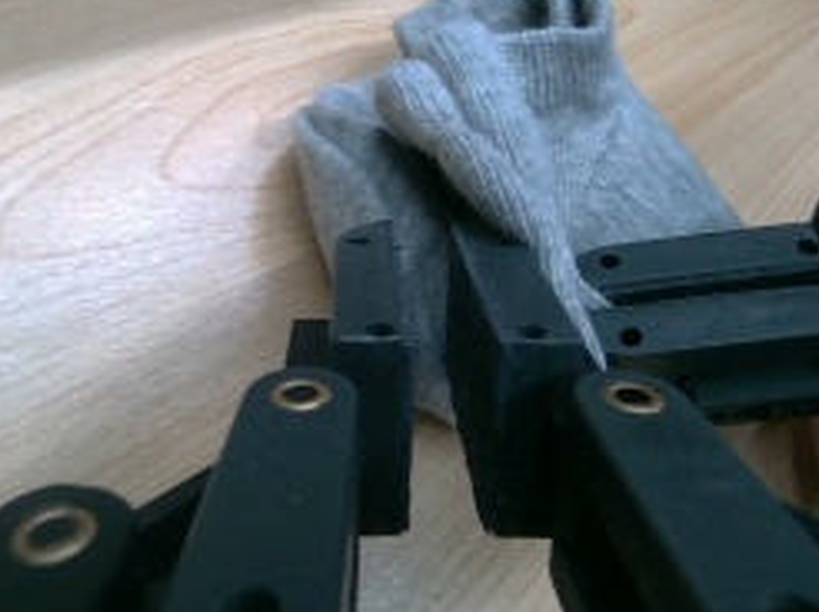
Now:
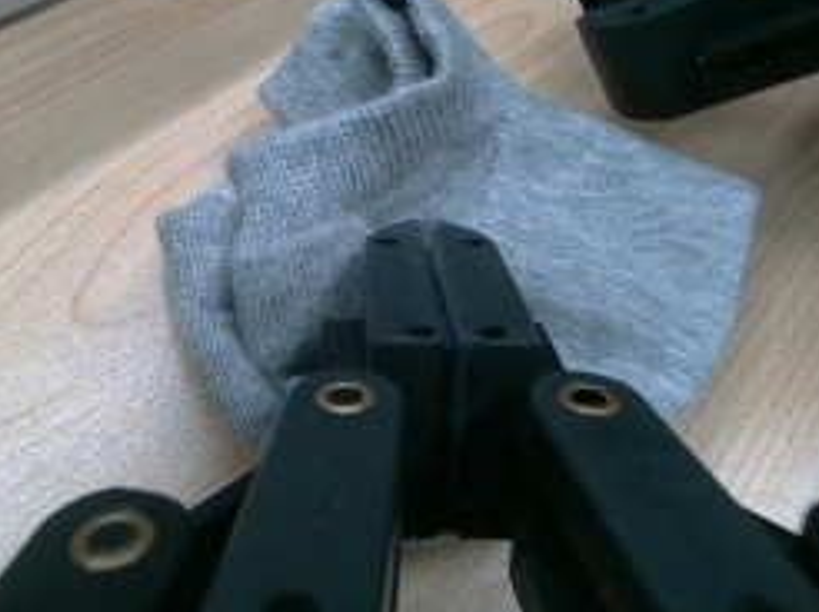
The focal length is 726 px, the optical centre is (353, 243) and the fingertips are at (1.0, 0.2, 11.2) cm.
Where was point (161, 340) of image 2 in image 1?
[242, 216]
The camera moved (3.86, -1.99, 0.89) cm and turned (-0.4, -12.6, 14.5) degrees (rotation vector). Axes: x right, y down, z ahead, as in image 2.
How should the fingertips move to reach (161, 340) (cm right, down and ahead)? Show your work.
Match in image 1: (242, 216)
Lens distortion: small
With the camera's turn undone = (242, 216) rotated by (0.4, 12.6, -14.5) degrees = (397, 220)
Disparity in x = 397 - 161 = 236 px
Pixels from centre = 397 - 353 = 44 px
Depth = (focal length · move right - pixels from centre · move ahead) / disparity = (726 · 3.86 - 44 · 0.89) / 236 = (2802.36 - 39.16) / 236 = 2763.2 / 236 = 11.7 cm
Right of the camera = (x - centre x) · depth / focal length = (161 - 353) · 11.7 / 726 = -3.1 cm
Down from the camera = (y - centre y) · depth / focal length = (340 - 243) · 11.7 / 726 = 1.6 cm
From the fingertips = (right, down, depth) - fingertips = (-3.1, 1.6, 11.7) - (1.0, 0.2, 11.2) = (-4.1, 1.4, 0.5) cm
If I closed now, would that point be between the fingertips? maybe
